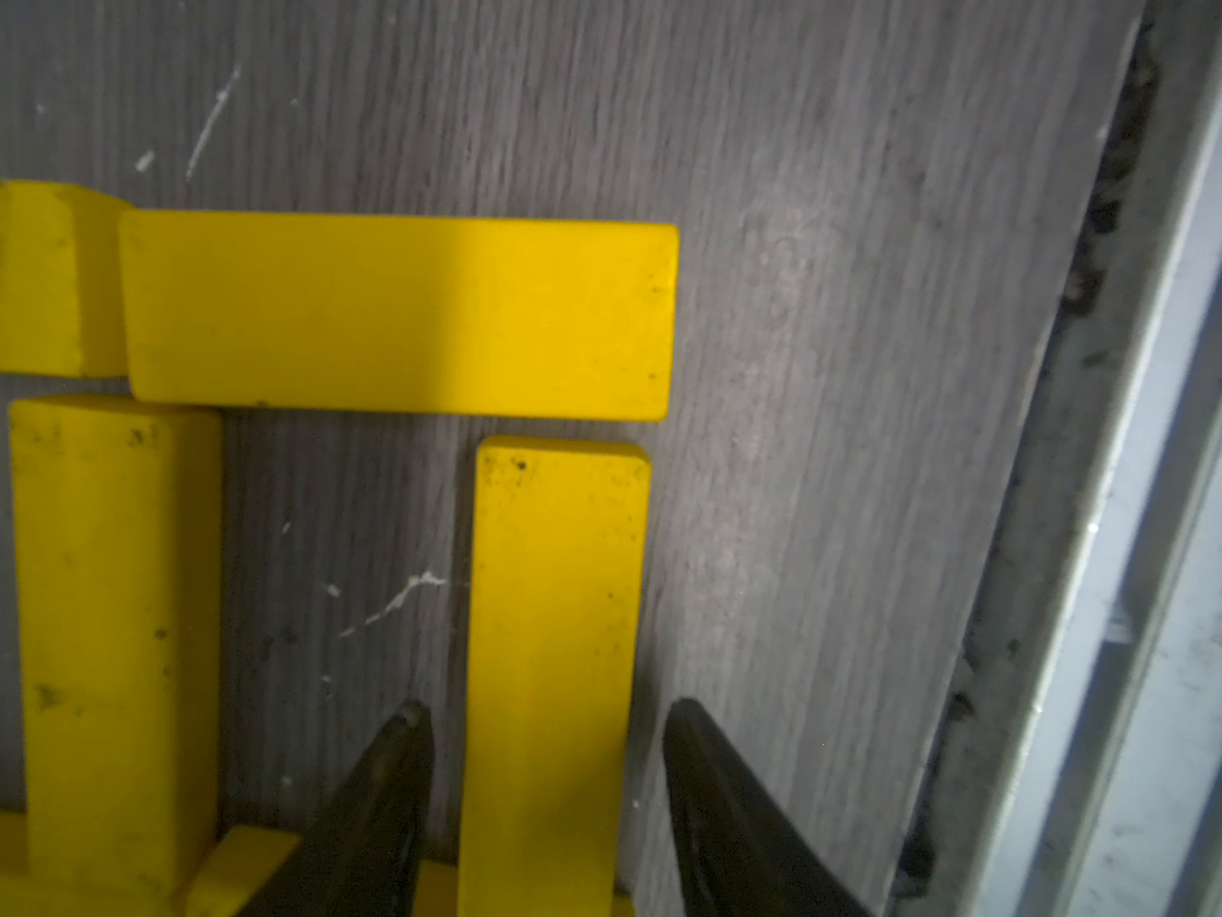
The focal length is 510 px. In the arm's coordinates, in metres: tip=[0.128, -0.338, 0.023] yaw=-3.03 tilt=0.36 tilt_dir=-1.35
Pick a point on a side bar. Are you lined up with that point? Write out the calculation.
Side bar: pixel (400, 319)
Where the gripper would land: (537, 733)
Offset right in the picture ≈ -0.021 m
Offset up in the picture ≈ 0.070 m
Picture right, in the arm's axes = (cos(yaw), sin(yaw)) = (cos(-3.03), sin(-3.03)) = (-0.994, -0.111)
Picture up, in the arm's axes = (-sin(yaw), cos(yaw)) = (0.111, -0.994)
Move = offset right × picture right + offset up × picture up = -0.021 × (-0.994, -0.111) + 0.070 × (0.111, -0.994) = (0.029, -0.067) m
Target = tip + move = (0.128, -0.338) + (0.029, -0.067) = (0.157, -0.405) m
Length of the move = √(0.029² + (-0.067)²) = 0.073 m
Lined up (within 0.02 m)? 0.073 ≥ 0.02, so no
